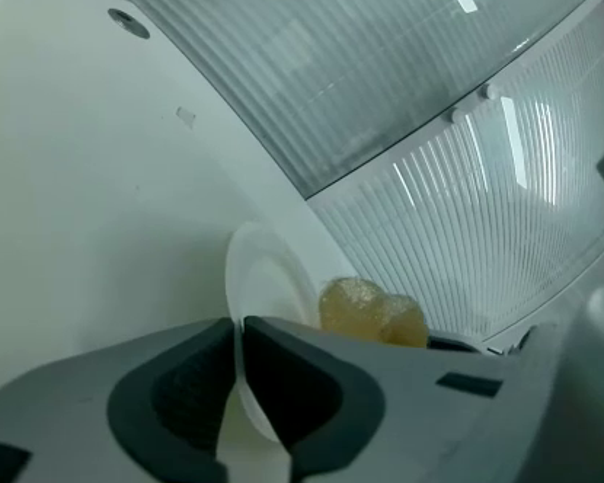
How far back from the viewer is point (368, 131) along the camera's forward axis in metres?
0.398

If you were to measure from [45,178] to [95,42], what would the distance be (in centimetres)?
16.2

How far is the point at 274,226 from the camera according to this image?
241 millimetres

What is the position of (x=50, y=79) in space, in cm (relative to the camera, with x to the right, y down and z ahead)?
(-14.2, -9.3, 5.0)

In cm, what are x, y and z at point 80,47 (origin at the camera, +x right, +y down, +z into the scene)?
(-16.2, -15.0, 7.0)

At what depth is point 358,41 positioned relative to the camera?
0.967ft

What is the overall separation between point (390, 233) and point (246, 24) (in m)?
0.539

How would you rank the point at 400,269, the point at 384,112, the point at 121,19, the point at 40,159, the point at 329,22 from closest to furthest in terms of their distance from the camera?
the point at 40,159 < the point at 121,19 < the point at 329,22 < the point at 384,112 < the point at 400,269

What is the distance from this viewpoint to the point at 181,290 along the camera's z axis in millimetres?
104

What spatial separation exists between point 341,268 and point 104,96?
412 mm

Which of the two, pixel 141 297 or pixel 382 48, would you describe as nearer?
pixel 141 297

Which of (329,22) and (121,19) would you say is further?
(329,22)

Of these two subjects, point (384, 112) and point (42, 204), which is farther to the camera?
point (384, 112)

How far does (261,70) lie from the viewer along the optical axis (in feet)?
1.037

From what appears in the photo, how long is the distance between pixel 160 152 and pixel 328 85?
34.2 cm

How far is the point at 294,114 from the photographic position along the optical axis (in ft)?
1.217

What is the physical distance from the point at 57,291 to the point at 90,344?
0.024 metres

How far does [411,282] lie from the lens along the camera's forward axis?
660mm

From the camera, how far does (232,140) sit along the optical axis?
241 millimetres

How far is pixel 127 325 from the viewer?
7.2 cm

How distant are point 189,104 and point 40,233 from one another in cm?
20.9

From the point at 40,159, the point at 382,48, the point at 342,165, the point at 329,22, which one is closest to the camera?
the point at 40,159

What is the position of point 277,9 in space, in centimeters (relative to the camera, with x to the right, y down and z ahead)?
(-1.2, -38.5, 25.0)
